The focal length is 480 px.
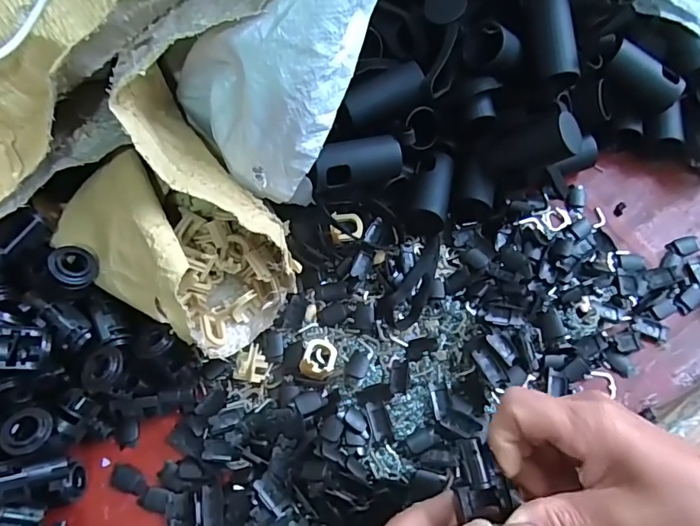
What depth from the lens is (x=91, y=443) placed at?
32.9 centimetres

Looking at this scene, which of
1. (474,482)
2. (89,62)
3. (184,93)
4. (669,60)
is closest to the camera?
(474,482)

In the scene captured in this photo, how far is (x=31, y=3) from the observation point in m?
0.259

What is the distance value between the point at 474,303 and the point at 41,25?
0.311 m

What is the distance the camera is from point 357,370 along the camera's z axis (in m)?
0.329

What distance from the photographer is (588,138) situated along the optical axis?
37.7 centimetres

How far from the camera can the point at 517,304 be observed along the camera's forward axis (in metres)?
0.336

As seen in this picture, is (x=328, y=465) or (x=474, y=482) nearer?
(x=474, y=482)

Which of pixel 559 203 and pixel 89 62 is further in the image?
pixel 559 203

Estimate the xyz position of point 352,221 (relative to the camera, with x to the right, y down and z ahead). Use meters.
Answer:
(0.002, -0.032, 0.367)

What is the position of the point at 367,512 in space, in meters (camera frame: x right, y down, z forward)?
(0.011, 0.148, 0.288)

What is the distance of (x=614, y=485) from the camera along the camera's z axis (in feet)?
0.693

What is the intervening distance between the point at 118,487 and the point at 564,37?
0.425m

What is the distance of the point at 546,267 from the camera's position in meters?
0.355

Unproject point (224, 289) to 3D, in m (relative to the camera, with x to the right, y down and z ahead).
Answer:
(-0.091, 0.019, 0.348)

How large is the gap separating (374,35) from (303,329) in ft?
0.720

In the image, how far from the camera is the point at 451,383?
1.071ft

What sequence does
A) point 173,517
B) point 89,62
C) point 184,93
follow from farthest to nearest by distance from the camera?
point 184,93, point 173,517, point 89,62

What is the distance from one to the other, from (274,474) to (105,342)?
0.436 feet

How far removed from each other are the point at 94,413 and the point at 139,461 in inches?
1.74

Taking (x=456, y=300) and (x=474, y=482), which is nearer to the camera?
(x=474, y=482)

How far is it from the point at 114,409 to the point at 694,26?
0.488 m

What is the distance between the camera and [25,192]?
0.965 ft
